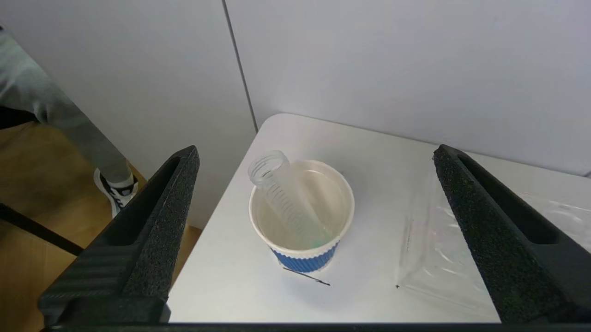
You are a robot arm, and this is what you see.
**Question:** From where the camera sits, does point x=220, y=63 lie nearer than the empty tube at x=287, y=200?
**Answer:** nope

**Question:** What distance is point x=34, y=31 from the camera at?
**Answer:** 47.1 centimetres

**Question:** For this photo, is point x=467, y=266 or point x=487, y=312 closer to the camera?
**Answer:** point x=467, y=266

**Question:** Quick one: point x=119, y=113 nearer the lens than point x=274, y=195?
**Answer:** nope

